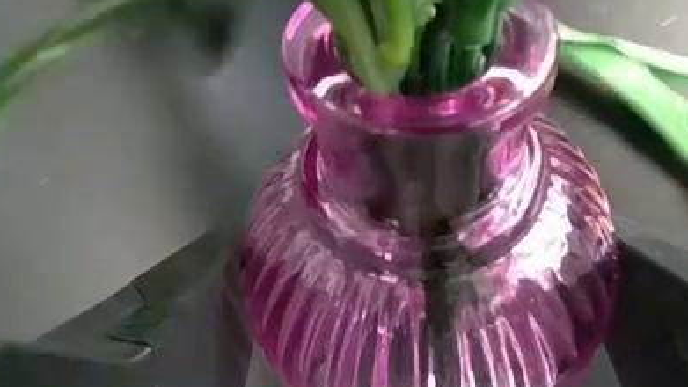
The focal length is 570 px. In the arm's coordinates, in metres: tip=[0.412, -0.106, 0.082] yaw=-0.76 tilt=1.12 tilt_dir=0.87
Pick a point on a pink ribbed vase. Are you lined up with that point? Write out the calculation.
Pink ribbed vase: at (428, 333)
Where the gripper would land, going straight down: (439, 234)
Offset right in the picture ≈ -0.002 m
Offset up in the picture ≈ -0.027 m
Picture right, in the arm's axes = (cos(yaw), sin(yaw)) = (cos(-0.76), sin(-0.76)) = (0.725, -0.689)
Picture up, in the arm's axes = (-sin(yaw), cos(yaw)) = (0.689, 0.725)
Move = offset right * picture right + offset up * picture up = -0.002 * (0.725, -0.689) + (-0.027) * (0.689, 0.725) = (-0.020, -0.018) m
Target = tip + move = (0.412, -0.106) + (-0.020, -0.018) = (0.392, -0.124) m
Length of the move = sqrt((-0.020)^2 + (-0.018)^2) = 0.027 m
Lined up (within 0.02 m)? 0.027 >= 0.02, so no
